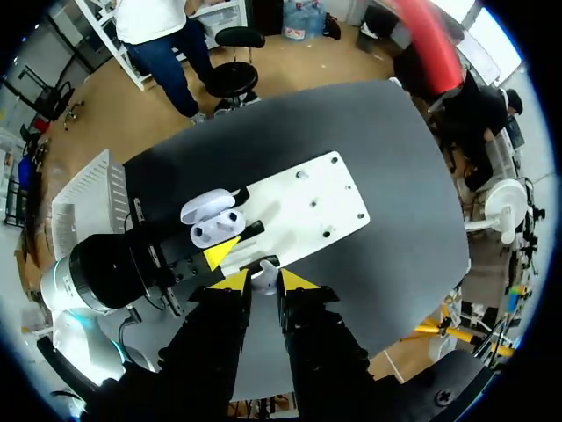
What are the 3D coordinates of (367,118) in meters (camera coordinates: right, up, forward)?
(0.240, 0.214, 0.380)

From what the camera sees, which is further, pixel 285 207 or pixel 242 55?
pixel 242 55

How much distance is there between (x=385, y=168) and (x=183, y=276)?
428 mm

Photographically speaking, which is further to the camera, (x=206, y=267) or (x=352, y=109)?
(x=352, y=109)

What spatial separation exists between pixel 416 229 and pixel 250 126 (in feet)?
1.472

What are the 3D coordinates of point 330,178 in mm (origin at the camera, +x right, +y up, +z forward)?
(116, 50, 345)

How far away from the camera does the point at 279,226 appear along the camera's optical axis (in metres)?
0.330

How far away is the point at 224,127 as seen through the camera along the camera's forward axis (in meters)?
0.372

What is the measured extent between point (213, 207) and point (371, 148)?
0.374m

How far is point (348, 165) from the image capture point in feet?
1.174

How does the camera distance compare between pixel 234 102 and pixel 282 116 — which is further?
pixel 234 102

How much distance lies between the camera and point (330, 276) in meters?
0.322

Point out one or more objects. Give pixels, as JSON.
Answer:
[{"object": "small white earbud", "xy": [262, 273]}]

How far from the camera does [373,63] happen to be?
4.471 ft

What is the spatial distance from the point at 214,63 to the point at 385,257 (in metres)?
1.914

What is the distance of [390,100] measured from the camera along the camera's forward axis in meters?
0.396

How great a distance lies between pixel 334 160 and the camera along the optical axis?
0.346 meters

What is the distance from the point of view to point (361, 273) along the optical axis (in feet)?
1.058
